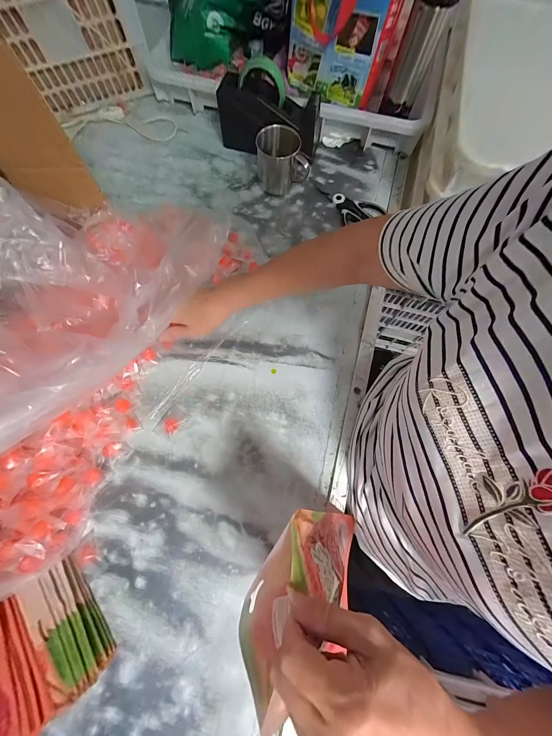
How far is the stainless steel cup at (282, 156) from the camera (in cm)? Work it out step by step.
Edge pixels: (281, 124), (281, 196)
Physical size ~ 14.3 cm
Size in the image = 196 - 124 = 72 px
Focal length ~ 260 px
Distance from the camera = focal length * physical size / size in the image = 260 * 14.3 / 72 = 51.6 cm
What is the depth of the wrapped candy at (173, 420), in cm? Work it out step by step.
Edge pixels: (171, 404), (171, 437)
Physical size ~ 5.0 cm
Size in the image = 437 - 404 = 33 px
Distance from the camera = focal length * physical size / size in the image = 260 * 5.0 / 33 = 39.4 cm
